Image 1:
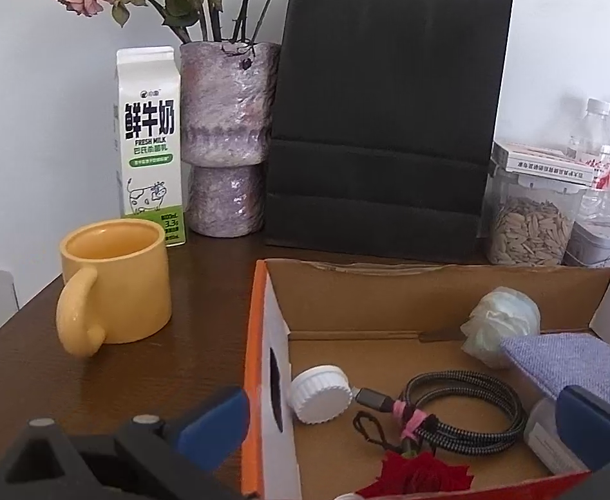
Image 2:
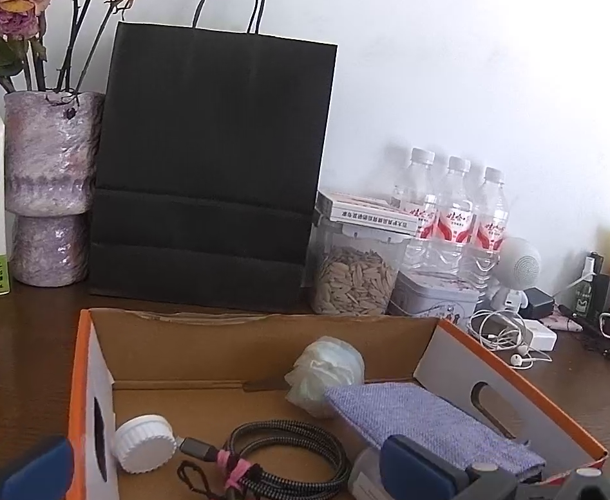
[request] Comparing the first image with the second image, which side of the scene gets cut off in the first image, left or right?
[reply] right
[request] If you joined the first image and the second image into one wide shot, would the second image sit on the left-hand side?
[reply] no
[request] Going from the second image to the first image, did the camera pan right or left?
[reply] left
